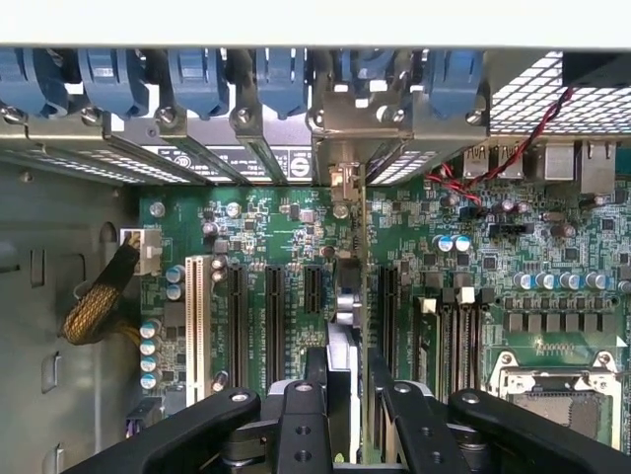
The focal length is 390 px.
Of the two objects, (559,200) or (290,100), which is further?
(559,200)

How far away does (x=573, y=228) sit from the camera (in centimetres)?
20.2

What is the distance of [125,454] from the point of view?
0.076 m

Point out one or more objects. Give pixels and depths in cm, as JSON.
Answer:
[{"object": "motherboard", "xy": [493, 247], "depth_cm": 21.3}]

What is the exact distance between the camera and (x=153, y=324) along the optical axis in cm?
20.8

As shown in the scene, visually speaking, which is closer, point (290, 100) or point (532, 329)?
point (290, 100)

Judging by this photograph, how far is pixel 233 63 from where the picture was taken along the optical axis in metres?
0.094

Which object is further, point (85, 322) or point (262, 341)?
point (262, 341)

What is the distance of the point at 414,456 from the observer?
2.90 inches

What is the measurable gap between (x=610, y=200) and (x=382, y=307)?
0.141 metres

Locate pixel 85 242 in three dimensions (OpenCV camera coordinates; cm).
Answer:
(-10.5, 0.0, 17.6)

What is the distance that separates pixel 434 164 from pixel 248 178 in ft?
0.294

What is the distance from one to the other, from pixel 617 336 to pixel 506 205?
101 mm

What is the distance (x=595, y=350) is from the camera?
0.215 m

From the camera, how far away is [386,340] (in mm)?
210

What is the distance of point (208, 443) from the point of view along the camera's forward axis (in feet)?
0.293

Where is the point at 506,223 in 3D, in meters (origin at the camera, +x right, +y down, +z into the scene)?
(0.104, -0.010, 0.210)
